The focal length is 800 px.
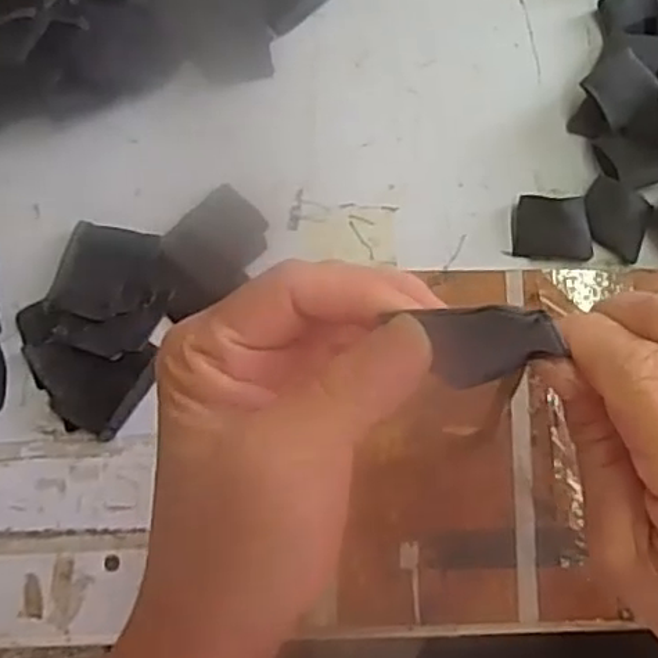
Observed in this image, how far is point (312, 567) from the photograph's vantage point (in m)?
0.23

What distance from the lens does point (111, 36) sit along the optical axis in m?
0.49

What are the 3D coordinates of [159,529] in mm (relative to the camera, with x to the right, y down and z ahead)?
(-43, 52, 233)

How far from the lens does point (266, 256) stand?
465mm

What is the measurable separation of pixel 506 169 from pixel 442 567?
8.88 inches

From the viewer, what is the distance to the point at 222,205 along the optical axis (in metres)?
0.48

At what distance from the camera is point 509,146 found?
470mm

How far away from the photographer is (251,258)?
467mm

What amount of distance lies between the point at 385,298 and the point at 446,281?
231 millimetres

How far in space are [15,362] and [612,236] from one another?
337mm

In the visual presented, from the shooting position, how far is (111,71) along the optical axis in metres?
0.49

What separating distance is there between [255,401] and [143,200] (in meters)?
0.29

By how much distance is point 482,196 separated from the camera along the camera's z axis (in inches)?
18.30

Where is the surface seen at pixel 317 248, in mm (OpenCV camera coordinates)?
(-4, -48, 465)

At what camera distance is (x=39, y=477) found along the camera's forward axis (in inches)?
17.91

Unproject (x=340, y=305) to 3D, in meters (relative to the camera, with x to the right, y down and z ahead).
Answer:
(0.004, -0.007, 0.219)
